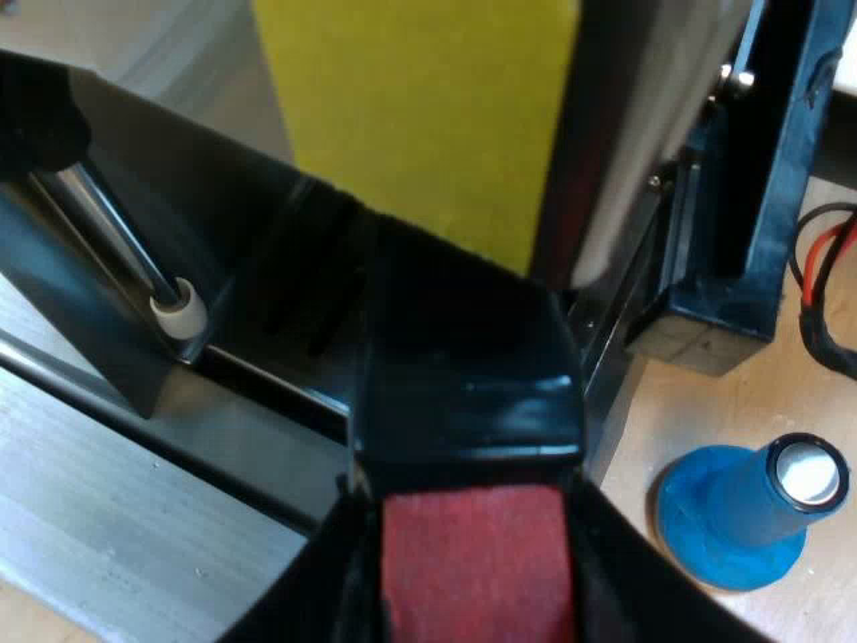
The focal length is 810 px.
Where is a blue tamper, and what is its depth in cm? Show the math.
Position in the image: (743, 516)
Edges: (743, 447), (764, 586)
Size in the image = sqrt((764 - 743)**2 + (586 - 447)**2) = 141 px
Real size ~ 4.8 cm
Depth = focal length * real size / size in the image = 810 * 4.8 / 141 = 27.6 cm
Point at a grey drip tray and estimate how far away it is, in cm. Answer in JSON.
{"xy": [121, 496], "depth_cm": 24.3}
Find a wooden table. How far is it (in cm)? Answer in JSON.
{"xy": [643, 442], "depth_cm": 30.8}
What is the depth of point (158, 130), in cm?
19.9
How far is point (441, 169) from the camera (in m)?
0.07
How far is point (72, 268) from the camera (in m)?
0.19
